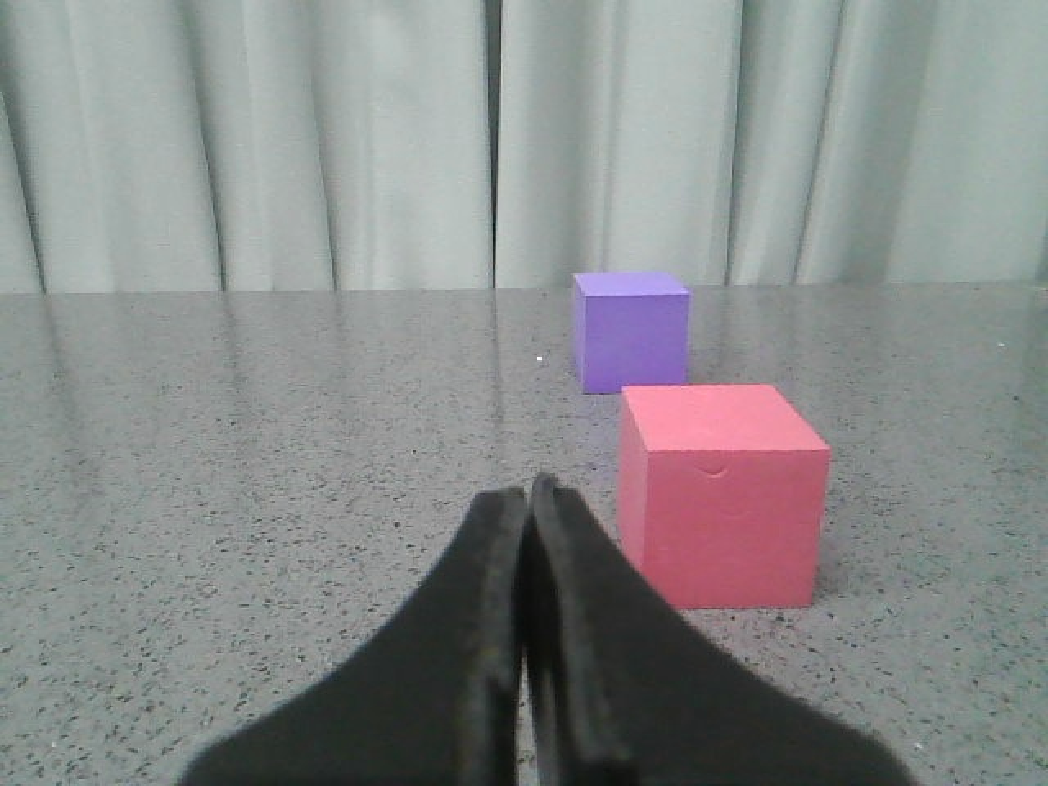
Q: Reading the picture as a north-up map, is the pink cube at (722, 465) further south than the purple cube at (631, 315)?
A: Yes
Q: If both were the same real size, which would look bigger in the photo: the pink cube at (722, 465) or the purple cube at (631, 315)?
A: The pink cube
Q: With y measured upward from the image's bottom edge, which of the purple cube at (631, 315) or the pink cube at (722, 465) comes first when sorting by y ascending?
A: The pink cube
